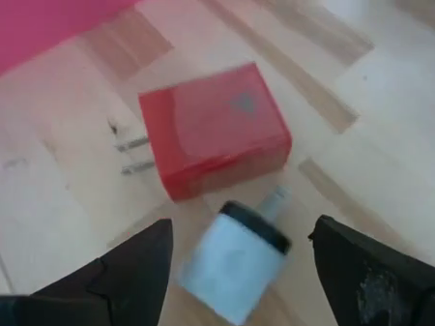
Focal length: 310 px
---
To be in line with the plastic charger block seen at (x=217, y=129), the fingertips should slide 1.0 centimeters to the left.
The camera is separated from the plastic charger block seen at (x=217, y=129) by 12.8 centimeters.
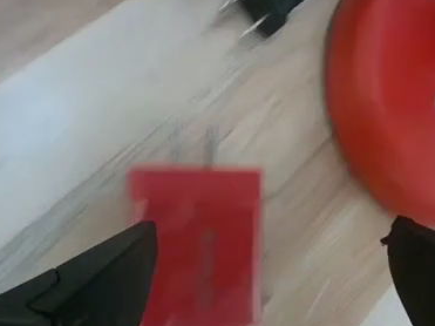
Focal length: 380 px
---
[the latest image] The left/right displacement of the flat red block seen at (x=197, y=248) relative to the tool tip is 2.6 centimeters to the left.
